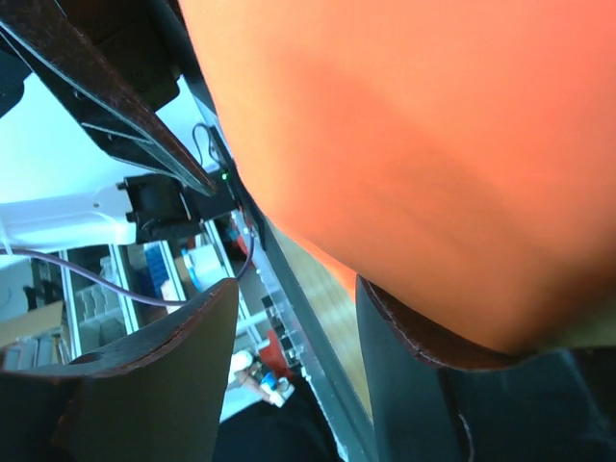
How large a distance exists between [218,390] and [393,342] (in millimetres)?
55

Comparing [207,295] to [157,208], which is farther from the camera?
[157,208]

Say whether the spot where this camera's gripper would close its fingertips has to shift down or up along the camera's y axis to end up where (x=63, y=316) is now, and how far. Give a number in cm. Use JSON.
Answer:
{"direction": "down", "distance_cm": 47.3}

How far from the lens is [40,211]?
42.5cm

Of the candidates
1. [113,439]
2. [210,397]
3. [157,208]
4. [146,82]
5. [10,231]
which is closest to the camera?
[113,439]

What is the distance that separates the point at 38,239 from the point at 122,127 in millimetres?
324

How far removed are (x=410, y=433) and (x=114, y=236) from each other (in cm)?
47.6

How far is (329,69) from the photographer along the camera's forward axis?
0.277 feet

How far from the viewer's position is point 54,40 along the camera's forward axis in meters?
0.16

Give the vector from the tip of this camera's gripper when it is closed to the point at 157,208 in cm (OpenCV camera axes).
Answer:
(-19.1, -5.2, 34.0)

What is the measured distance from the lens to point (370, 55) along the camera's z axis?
0.237 feet

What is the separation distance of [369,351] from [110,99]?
6.29 inches

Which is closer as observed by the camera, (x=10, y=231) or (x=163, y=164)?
(x=163, y=164)

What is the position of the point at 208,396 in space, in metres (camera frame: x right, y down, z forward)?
(-0.026, 0.042, 0.098)

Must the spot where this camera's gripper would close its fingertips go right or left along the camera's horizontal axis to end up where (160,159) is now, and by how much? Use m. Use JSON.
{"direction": "left", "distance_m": 0.071}

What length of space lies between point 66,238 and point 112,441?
1.503 ft

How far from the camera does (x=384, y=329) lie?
3.62 inches

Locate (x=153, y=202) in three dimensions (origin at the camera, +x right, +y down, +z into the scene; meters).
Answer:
(-0.201, -0.040, 0.489)

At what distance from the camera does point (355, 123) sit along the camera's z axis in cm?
8.7

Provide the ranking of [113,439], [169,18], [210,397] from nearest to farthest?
[113,439]
[210,397]
[169,18]

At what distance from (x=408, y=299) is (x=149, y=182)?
0.46 metres

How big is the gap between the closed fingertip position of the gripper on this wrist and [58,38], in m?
0.15

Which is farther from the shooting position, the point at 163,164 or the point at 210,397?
the point at 163,164

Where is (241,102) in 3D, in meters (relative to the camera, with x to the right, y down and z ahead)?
(-0.022, -0.042, 0.123)

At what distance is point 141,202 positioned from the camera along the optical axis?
482mm

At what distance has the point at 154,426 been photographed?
0.07m

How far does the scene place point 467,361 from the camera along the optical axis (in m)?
0.07
